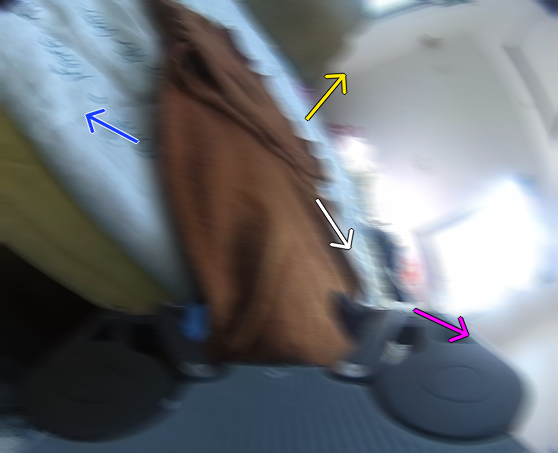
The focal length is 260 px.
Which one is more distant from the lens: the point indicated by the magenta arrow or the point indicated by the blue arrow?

the point indicated by the blue arrow

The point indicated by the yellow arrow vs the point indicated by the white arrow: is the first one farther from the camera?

yes

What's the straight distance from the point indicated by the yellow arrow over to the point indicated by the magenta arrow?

around 2824 mm

